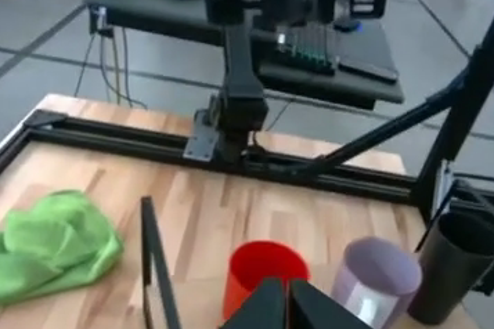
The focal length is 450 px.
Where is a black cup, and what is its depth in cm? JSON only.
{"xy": [460, 264], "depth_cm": 49.6}
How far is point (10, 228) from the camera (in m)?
0.581
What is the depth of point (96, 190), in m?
0.735
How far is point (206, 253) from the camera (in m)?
0.670
